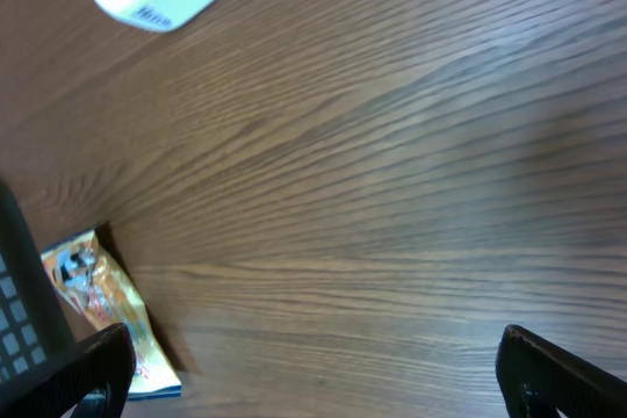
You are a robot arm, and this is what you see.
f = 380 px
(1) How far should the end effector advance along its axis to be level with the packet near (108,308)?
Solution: approx. 273 millimeters
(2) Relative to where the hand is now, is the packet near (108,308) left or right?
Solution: left
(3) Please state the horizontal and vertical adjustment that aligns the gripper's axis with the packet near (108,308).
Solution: 240 millimeters left, 215 millimeters down
